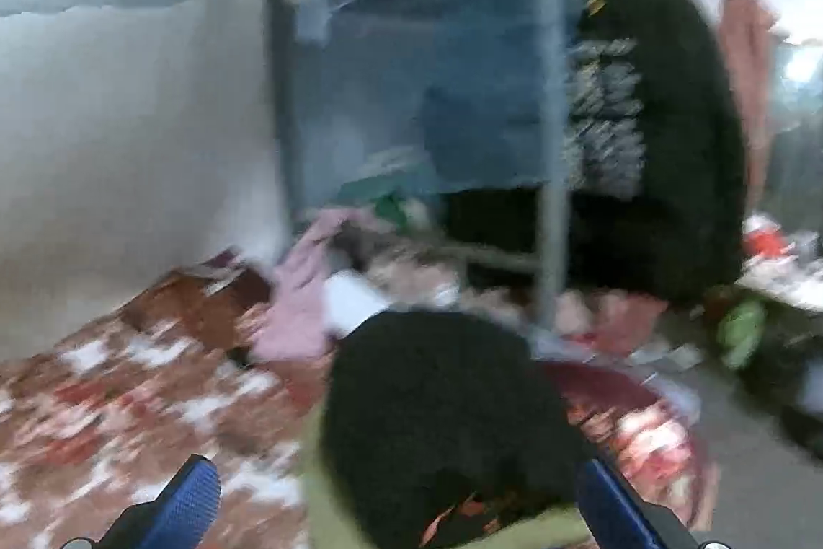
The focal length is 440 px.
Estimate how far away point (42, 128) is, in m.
0.718
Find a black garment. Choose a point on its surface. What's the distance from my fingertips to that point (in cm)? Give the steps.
Where the fingertips would meet: at (397, 454), depth: about 13.1 cm
Black garment: at (439, 413), depth: about 37.4 cm
Ahead = object depth - fingertip depth = 37.4 - 13.1 = 24.3 cm
Right of the fingertips: about 3.6 cm
Down from the fingertips: about 2.9 cm
Straight-line distance = sqrt(ahead^2 + right^2 + down^2) = sqrt(24.3^2 + 3.6^2 + 2.9^2) = 24.7 cm
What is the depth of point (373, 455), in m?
0.363
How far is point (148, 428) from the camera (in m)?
0.750
